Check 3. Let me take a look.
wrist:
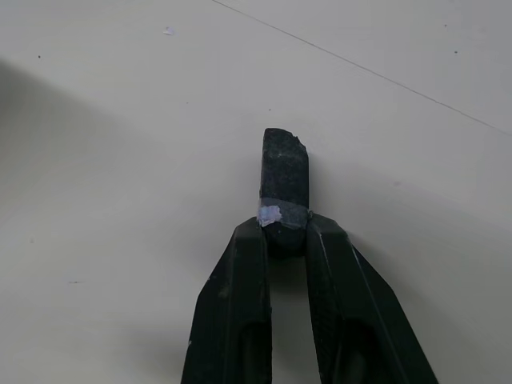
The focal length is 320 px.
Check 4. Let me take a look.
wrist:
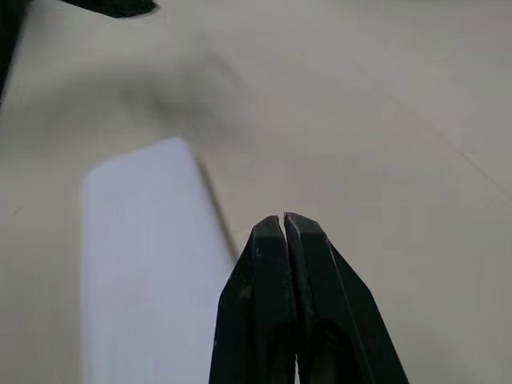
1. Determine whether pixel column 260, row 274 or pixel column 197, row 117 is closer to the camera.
pixel column 260, row 274
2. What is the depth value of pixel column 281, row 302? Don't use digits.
six centimetres
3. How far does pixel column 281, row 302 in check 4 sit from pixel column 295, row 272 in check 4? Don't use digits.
one centimetre
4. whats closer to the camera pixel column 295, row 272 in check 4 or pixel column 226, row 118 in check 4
pixel column 295, row 272 in check 4
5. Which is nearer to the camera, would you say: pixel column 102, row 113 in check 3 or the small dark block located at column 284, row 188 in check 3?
the small dark block located at column 284, row 188 in check 3
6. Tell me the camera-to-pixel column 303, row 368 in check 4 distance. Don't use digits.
six centimetres
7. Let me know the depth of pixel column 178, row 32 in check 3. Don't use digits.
fourteen centimetres
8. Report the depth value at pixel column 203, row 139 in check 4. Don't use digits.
twenty-seven centimetres
